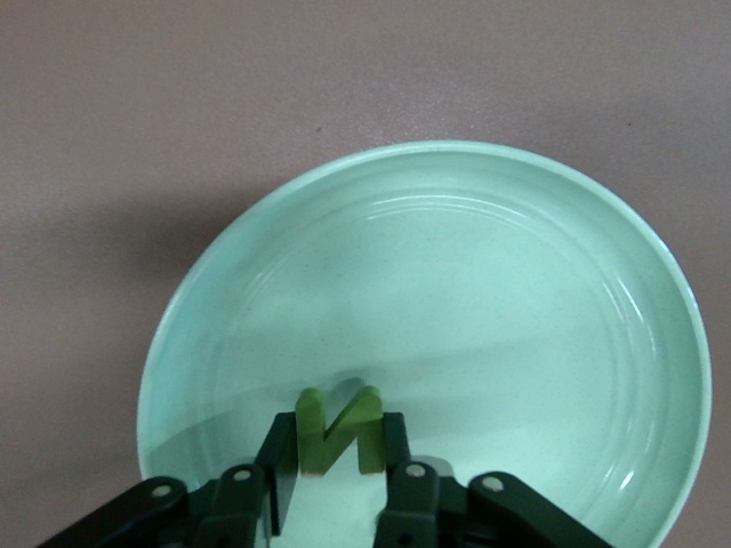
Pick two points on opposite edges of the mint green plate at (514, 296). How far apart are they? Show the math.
Physical size ~ 18.0 cm
Opposite edges: (176, 292), (710, 368)
Size in pixels = sqrt((710 - 176)**2 + (368 - 292)**2) = 539 px
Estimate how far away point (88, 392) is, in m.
0.16
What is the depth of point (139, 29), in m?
0.14
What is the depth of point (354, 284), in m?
0.16
